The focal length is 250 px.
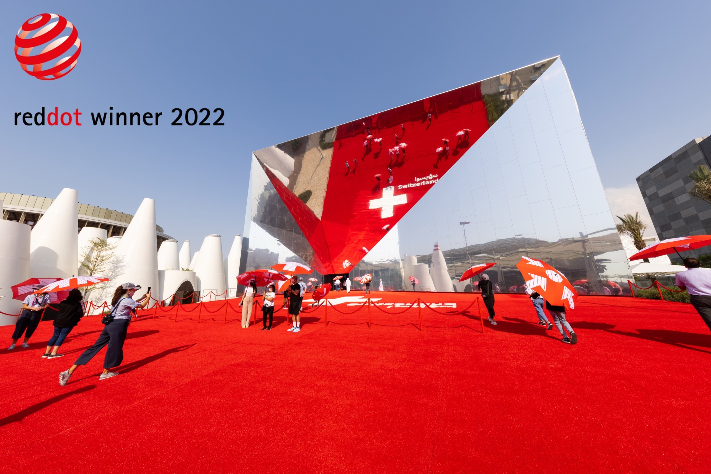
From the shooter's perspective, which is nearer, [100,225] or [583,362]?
[583,362]

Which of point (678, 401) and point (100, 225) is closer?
point (678, 401)

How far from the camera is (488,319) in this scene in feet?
28.6

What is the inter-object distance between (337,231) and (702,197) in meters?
27.3

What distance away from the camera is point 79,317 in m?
6.10

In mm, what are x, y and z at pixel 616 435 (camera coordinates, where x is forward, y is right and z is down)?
(2615, 2698, 2055)

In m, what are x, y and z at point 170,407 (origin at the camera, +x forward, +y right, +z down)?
(3.44, -2.51, 2.31)

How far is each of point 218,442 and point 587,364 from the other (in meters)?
5.89

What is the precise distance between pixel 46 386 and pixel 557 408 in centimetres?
776

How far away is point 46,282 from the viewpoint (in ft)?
25.4

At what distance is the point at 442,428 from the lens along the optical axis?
2.81 meters

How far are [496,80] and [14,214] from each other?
56849mm

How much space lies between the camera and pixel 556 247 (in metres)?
15.8

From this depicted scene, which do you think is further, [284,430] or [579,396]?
[579,396]

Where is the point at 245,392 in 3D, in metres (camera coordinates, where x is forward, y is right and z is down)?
(3.84, -1.66, 2.35)

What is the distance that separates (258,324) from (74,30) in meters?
11.9

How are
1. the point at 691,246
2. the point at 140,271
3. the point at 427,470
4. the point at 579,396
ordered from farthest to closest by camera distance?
the point at 140,271 > the point at 691,246 > the point at 579,396 > the point at 427,470

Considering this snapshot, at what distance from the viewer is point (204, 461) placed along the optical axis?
2.38 meters

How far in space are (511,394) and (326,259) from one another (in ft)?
72.9

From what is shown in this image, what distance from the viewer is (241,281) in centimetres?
984

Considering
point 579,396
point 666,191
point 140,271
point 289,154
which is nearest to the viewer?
point 579,396

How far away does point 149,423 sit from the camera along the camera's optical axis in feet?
9.99

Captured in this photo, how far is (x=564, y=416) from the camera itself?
2.98 metres
